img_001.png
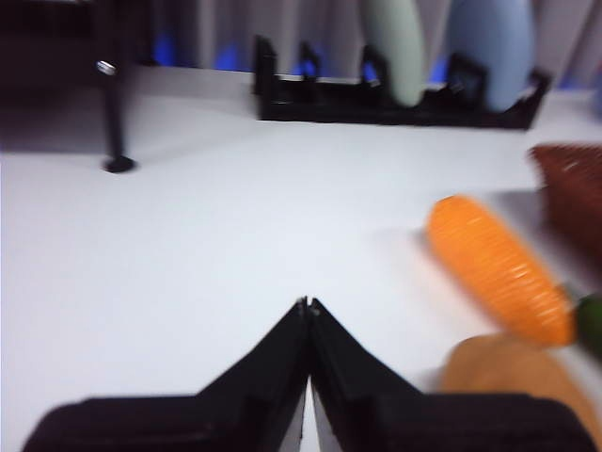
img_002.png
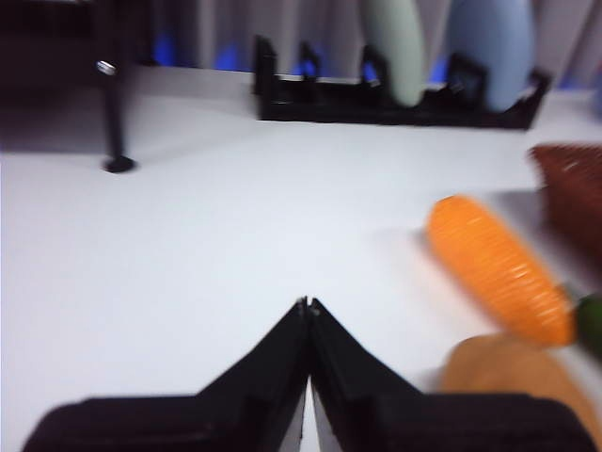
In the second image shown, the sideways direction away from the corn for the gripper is left.
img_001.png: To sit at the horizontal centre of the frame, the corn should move left.
